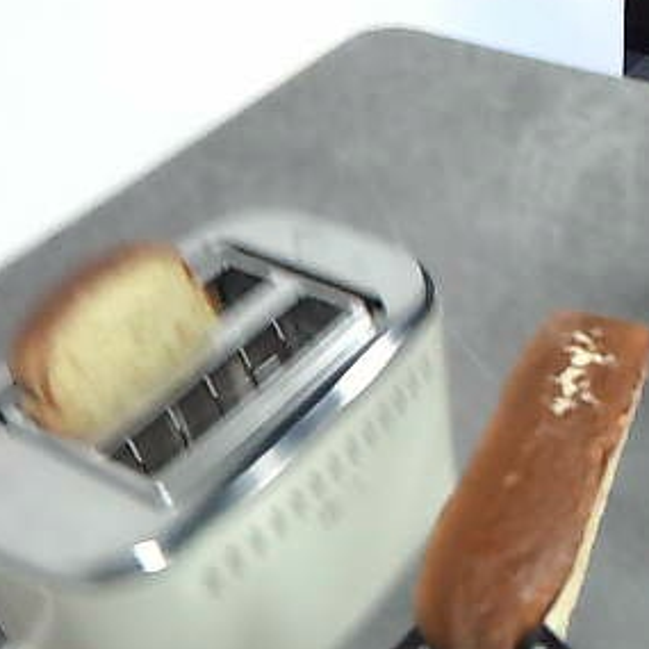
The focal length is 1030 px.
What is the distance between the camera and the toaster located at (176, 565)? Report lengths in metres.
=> I'd say 0.419 metres.
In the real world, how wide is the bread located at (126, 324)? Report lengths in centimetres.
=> It measures about 6.3 centimetres.
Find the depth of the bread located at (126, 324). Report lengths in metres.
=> That's 0.485 metres.
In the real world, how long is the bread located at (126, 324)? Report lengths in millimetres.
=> I make the bread located at (126, 324) about 102 millimetres.
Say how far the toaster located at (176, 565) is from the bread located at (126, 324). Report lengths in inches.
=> That's roughly 5.2 inches.
